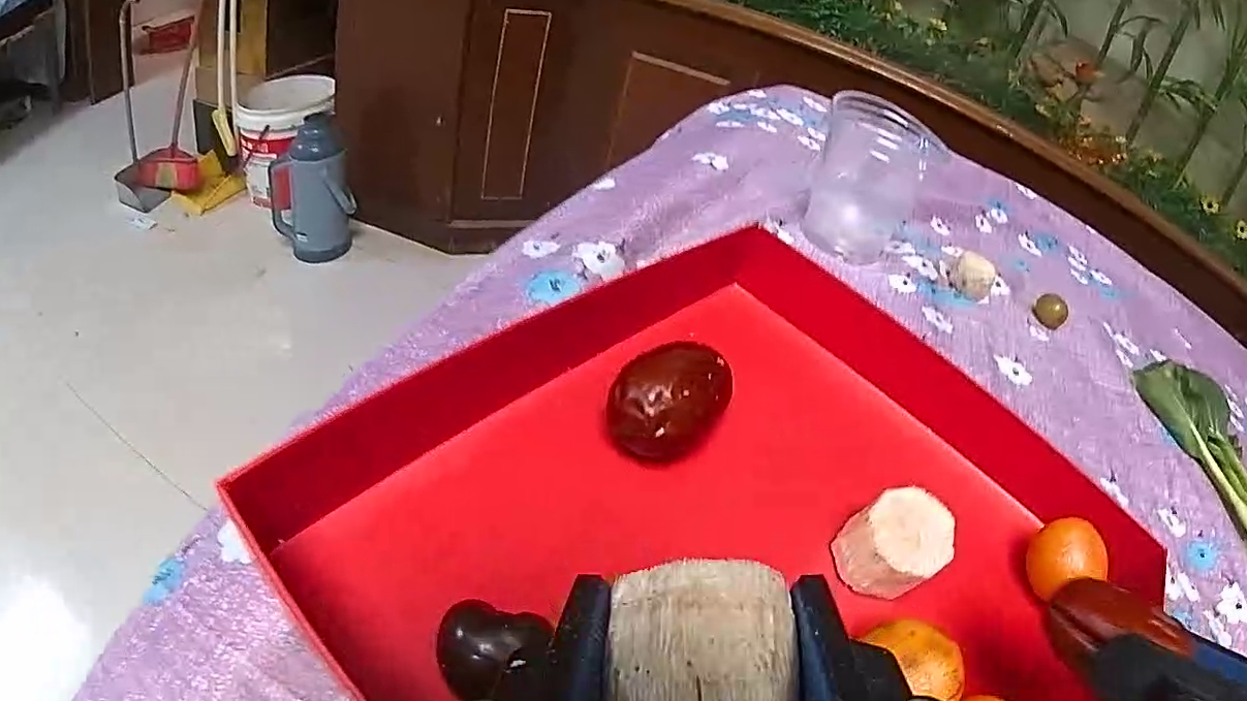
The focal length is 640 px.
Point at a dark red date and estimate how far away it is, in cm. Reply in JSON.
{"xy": [671, 401], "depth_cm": 19.1}
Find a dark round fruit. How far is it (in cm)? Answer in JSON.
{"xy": [488, 646], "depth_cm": 12.5}
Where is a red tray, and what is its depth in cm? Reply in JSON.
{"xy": [498, 393], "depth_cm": 19.3}
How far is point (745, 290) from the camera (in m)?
0.29
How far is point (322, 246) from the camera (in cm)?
131.8
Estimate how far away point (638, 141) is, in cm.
132.6
